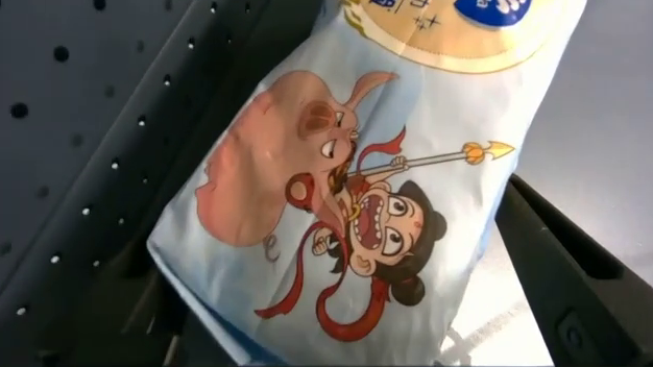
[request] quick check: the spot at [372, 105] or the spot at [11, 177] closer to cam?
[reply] the spot at [372, 105]
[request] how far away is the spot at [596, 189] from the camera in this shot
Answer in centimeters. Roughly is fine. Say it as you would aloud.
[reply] seventeen centimetres
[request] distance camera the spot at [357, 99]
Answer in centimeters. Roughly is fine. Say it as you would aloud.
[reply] nine centimetres
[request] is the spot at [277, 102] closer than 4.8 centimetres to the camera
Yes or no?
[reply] no
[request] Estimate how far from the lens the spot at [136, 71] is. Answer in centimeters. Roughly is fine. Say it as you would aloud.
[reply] sixteen centimetres
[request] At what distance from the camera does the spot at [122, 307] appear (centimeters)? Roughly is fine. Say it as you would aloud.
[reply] seven centimetres
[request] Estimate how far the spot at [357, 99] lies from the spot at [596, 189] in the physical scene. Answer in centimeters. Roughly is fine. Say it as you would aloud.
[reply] sixteen centimetres
